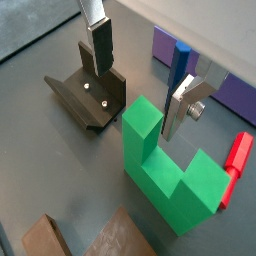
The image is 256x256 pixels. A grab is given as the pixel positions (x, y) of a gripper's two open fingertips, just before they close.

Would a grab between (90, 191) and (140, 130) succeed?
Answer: No

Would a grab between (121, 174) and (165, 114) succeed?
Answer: Yes

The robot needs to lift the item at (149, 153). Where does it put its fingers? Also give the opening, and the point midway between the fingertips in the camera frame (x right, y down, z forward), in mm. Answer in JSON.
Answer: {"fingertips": [[129, 179], [173, 126]], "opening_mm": 72, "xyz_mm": [31, 19, 172]}

